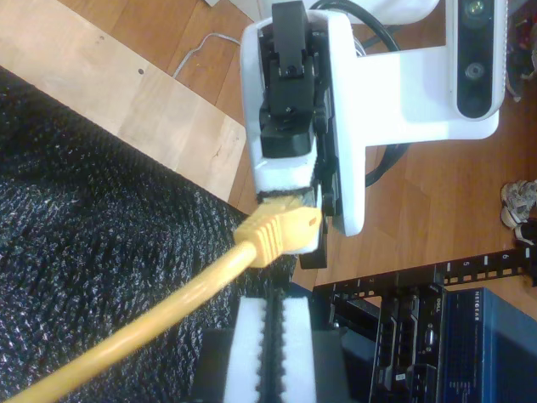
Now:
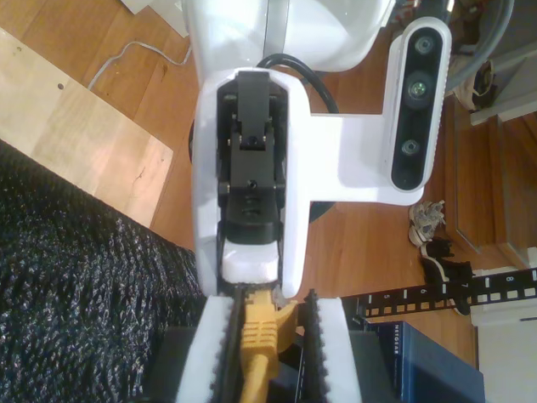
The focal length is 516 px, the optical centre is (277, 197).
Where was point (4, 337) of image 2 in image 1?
[96, 298]
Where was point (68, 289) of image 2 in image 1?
[153, 256]
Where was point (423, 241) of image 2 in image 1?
[517, 222]
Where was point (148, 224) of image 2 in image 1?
[225, 199]
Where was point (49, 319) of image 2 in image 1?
[136, 283]
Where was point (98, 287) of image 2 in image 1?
[180, 255]
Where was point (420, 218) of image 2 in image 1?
[513, 198]
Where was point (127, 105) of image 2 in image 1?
[207, 95]
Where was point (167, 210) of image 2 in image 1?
[249, 195]
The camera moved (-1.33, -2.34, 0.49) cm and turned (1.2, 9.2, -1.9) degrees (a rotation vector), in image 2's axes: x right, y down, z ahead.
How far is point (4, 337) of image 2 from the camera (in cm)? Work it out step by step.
Match in image 1: (96, 298)
Lens distortion: small
With the camera's turn undone = (96, 298) rotated by (-1.2, -9.2, 1.9) degrees = (-8, 309)
Parallax in y = 309 - 337 = -28 px
Pixels from centre = 309 - 197 = 112 px
Depth = (focal length × move down - pixels from centre × move ahead) / parallax = (516 × (-2.34) - 112 × 0.49) / (-28) = (-1207.44 - 54.88) / (-28) = -1262.32 / (-28) = 45.1 cm
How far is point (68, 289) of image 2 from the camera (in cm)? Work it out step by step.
Match in image 1: (153, 256)
Lens distortion: small
With the camera's turn undone = (153, 256) rotated by (-1.2, -9.2, 1.9) degrees = (58, 265)
Parallax in y = 265 - 289 = -24 px
Pixels from centre = 265 - 197 = 68 px
Depth = (focal length × move down - pixels from centre × move ahead) / parallax = (516 × (-2.34) - 68 × 0.49) / (-24) = (-1207.44 - 33.32) / (-24) = -1240.76 / (-24) = 51.7 cm
